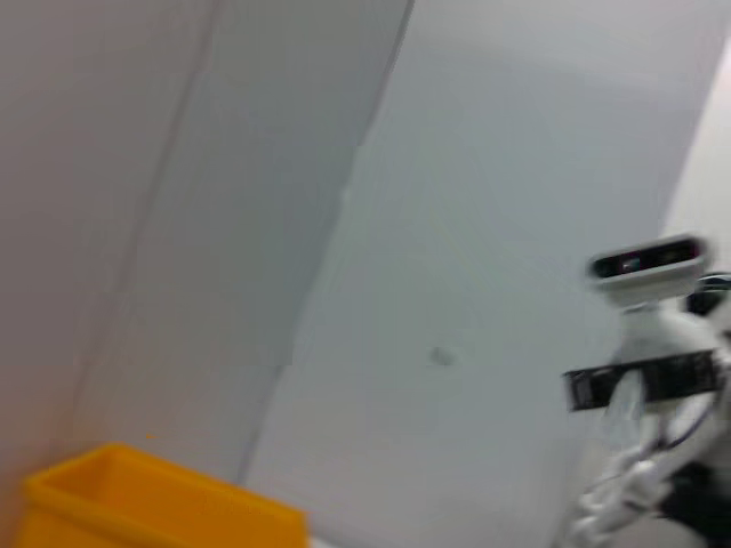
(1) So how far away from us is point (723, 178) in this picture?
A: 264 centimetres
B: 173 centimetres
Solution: A
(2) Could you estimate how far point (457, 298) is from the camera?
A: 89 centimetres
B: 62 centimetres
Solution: A
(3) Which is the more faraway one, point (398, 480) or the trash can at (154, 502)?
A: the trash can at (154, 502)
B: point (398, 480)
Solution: B
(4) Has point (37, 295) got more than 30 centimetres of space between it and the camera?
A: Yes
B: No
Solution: A
